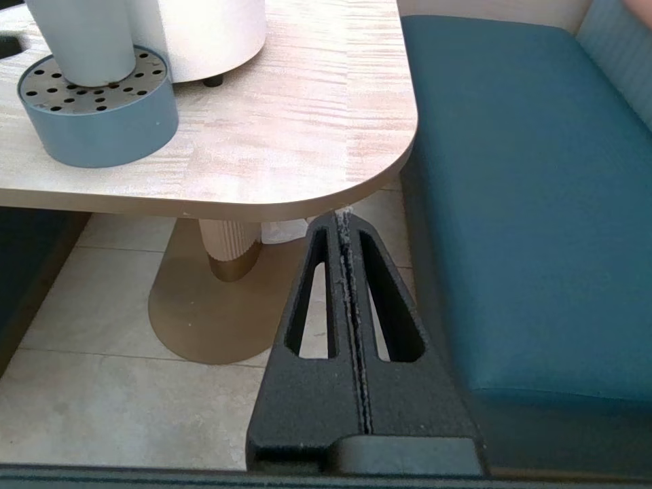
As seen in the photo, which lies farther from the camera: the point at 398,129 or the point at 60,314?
the point at 60,314
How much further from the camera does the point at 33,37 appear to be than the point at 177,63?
9.1 centimeters
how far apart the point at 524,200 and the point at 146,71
68.7 centimeters
